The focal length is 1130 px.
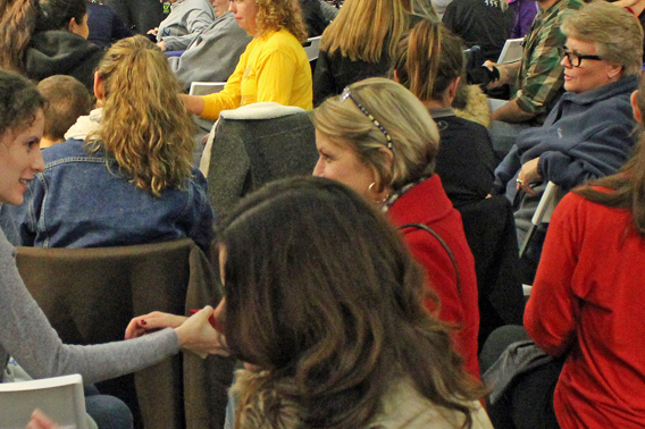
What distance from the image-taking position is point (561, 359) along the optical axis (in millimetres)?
2715

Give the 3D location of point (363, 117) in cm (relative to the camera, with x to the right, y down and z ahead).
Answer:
(9, -22, 257)

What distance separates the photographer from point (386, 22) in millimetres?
5324

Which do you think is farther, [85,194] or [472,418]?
[85,194]

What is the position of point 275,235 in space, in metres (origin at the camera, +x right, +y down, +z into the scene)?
(-0.06, 0.03, 1.40)

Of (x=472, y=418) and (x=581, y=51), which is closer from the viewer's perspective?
(x=472, y=418)

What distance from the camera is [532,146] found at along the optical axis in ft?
12.8

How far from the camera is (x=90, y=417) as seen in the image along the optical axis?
8.36 feet

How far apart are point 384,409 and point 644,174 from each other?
3.98 ft

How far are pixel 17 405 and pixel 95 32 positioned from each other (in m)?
4.06

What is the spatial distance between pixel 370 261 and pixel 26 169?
127 cm

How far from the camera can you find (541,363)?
2.73 meters

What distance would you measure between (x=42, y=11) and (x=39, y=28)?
78mm

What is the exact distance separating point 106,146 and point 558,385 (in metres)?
1.38

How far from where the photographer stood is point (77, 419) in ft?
7.32

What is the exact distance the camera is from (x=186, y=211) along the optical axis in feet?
10.5

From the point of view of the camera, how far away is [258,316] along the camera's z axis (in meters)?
1.41

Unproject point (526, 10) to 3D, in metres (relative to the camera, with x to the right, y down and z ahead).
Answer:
(1.19, -1.19, 6.74)

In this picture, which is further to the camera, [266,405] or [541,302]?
[541,302]

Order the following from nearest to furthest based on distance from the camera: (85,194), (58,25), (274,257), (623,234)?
1. (274,257)
2. (623,234)
3. (85,194)
4. (58,25)

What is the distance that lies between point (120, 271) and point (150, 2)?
6.07 metres

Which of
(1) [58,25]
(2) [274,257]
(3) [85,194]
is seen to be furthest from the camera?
(1) [58,25]

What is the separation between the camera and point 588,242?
7.99 feet
